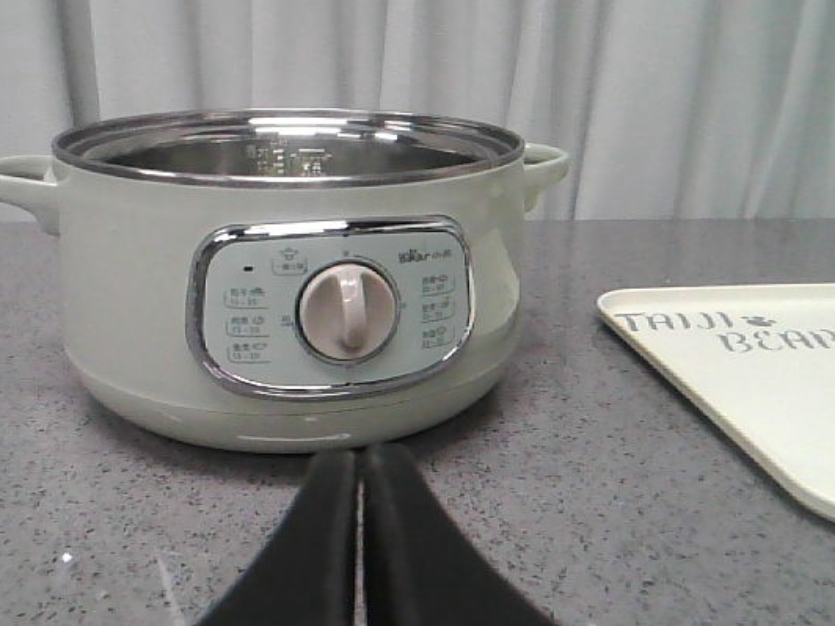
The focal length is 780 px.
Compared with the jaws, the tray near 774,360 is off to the right.
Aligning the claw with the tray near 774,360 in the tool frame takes 25 cm to the right and 13 cm down.
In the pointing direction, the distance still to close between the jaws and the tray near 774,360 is 31 cm.
